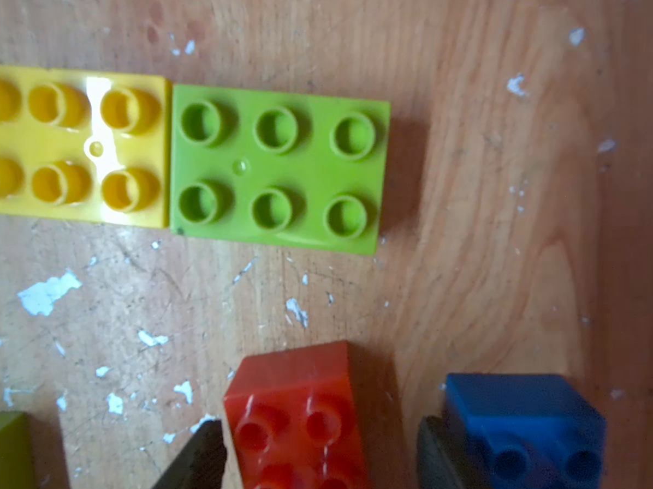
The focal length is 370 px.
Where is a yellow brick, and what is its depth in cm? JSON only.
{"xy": [63, 144], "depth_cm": 8.4}
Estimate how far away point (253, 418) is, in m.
0.086
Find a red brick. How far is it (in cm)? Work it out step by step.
Location: (301, 456)
Endpoints: (240, 473), (363, 453)
Size in the image = sqrt((363 - 240)^2 + (473 - 453)^2) = 125 px
True size ≈ 3.0 cm
Depth = focal length * true size / size in the image = 370 * 3.0 / 125 = 8.9 cm
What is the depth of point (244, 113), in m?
0.081
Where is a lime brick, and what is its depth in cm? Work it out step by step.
Location: (280, 167)
Endpoints: (170, 160), (384, 179)
Size in the image = sqrt((384 - 170)^2 + (179 - 160)^2) = 215 px
True size ≈ 4.8 cm
Depth = focal length * true size / size in the image = 370 * 4.8 / 215 = 8.3 cm
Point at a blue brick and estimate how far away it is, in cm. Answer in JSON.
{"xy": [528, 421], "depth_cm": 8.7}
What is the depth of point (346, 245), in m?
0.084
